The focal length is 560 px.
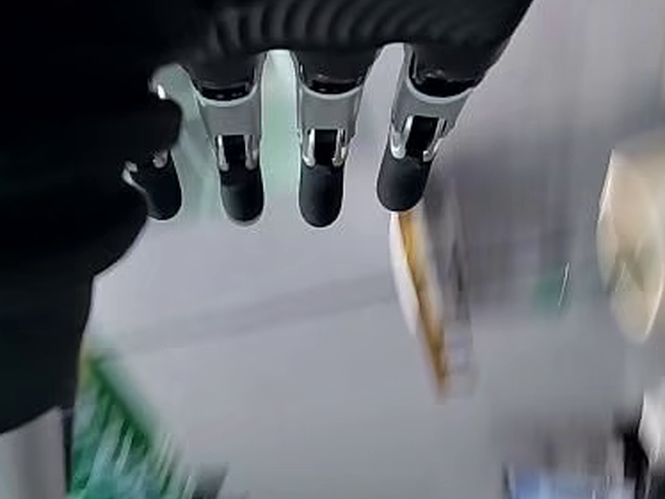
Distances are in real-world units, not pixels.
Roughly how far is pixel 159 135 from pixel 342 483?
127.8cm

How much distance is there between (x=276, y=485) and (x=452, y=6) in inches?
52.38

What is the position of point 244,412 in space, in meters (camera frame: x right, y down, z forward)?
(-0.168, 0.312, 1.031)

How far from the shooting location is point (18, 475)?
0.251 ft

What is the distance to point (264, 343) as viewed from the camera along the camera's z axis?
2.845 ft

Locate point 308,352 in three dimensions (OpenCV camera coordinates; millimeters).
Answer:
(-38, 162, 874)

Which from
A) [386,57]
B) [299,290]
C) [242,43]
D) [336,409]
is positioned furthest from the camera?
[336,409]

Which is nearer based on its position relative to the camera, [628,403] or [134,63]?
[134,63]

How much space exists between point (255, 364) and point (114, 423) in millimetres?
659

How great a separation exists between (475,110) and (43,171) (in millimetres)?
566

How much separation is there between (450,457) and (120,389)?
95.0 cm

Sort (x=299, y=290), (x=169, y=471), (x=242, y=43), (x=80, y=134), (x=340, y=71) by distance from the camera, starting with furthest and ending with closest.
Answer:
(x=299, y=290) > (x=169, y=471) > (x=340, y=71) > (x=242, y=43) > (x=80, y=134)

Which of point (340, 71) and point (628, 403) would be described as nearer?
point (340, 71)

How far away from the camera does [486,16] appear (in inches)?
3.87

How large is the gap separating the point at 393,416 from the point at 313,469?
0.305m

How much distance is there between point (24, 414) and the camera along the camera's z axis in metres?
0.072

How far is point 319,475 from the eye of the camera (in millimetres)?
1201

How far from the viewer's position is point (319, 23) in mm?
94

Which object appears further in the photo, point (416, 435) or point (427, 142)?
point (416, 435)

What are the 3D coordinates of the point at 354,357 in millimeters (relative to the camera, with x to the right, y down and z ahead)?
(35, 171, 877)

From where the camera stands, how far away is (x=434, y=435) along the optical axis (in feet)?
3.372

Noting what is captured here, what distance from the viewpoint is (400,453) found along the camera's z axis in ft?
3.593

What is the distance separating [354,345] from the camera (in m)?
0.856
